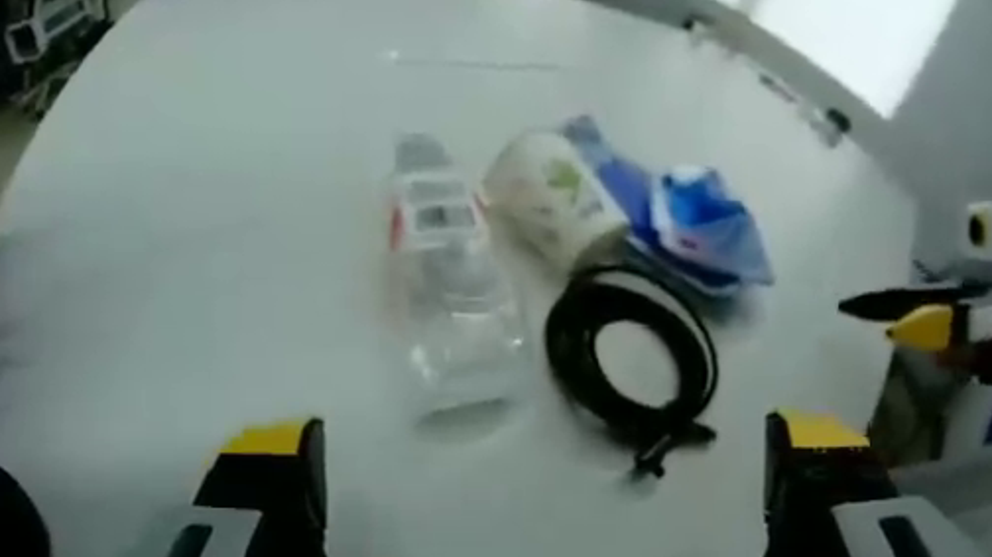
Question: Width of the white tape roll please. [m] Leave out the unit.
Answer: 0.059

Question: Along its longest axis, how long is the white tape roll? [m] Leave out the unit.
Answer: 0.088

